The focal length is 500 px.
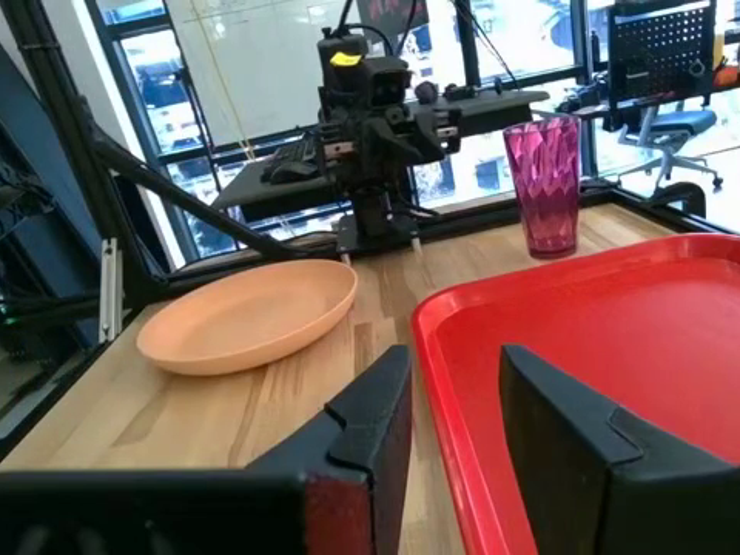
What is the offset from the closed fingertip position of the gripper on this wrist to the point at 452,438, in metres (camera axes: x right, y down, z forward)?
(0.035, 0.087, 0.217)

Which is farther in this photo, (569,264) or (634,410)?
(569,264)

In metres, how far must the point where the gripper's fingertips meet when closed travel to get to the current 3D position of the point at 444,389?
0.299

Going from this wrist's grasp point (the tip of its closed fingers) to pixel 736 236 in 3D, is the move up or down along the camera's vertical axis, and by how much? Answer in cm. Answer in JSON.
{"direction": "up", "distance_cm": 6.1}

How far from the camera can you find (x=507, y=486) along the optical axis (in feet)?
0.993

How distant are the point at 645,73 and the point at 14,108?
9.437ft

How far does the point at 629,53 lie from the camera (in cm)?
213.5

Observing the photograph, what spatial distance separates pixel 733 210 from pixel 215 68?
3.155m

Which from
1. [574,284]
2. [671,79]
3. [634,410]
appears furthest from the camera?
[671,79]

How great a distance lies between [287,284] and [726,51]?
8.393 ft

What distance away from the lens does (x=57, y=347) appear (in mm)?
3031

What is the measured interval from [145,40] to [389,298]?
10.580ft

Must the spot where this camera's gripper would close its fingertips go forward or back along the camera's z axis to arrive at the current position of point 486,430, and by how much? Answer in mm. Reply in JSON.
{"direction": "forward", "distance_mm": 244}

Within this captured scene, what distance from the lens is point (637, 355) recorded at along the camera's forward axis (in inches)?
15.14

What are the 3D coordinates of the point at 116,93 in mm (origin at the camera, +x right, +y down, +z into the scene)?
(-1505, -1099, 3108)

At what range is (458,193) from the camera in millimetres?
3257

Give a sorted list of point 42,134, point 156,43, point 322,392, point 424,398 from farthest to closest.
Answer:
point 156,43 > point 42,134 > point 322,392 > point 424,398

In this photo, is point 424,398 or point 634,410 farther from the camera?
point 424,398

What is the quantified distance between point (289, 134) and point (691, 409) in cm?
310.7

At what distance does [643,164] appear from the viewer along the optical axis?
124.68 inches

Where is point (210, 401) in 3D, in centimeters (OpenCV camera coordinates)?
(-14.8, 11.6, 47.9)

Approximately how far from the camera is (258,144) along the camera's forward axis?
126.40 inches

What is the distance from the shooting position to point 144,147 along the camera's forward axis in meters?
3.309

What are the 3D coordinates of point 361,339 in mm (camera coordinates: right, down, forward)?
(-8, 65, 524)

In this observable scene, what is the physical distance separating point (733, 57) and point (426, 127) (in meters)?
2.452

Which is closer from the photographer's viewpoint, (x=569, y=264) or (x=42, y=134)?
(x=569, y=264)

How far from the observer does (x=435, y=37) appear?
2949 millimetres
